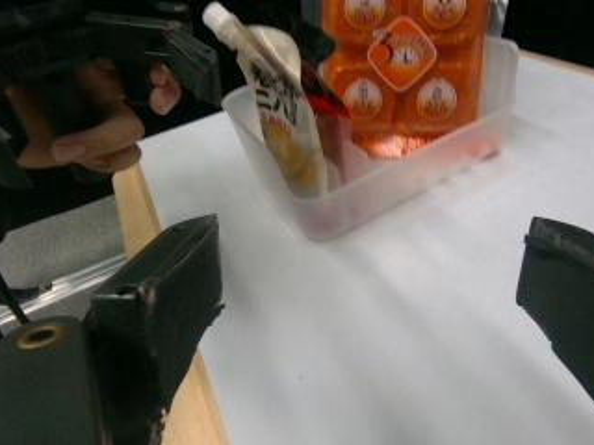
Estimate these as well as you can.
Which is nearer in depth, the point at <513, 223> or the point at <4, 52>? Answer: It looks like the point at <4, 52> is nearer.
What distance separates the soft spouted pouch from the camera? Don't guess: give None if it isn't shown. Answer: It's about 280 mm away.
